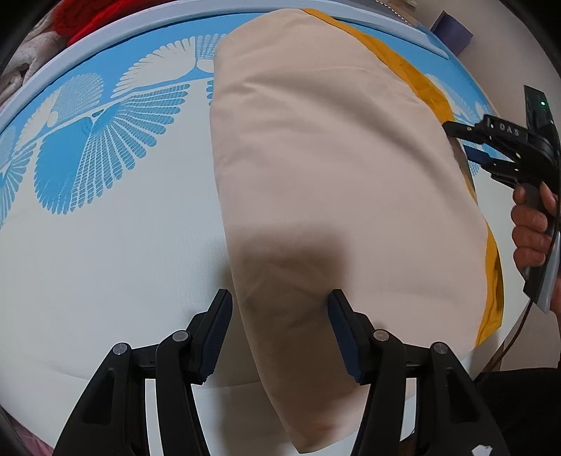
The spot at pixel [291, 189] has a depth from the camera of 13.3 centimeters.
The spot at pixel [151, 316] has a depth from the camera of 14.6 centimeters.
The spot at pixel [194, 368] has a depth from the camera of 6.2 centimeters.
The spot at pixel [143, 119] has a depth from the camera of 17.5 centimeters.
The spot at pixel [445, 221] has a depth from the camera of 14.6 centimeters.
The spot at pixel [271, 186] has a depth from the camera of 13.3 centimeters.
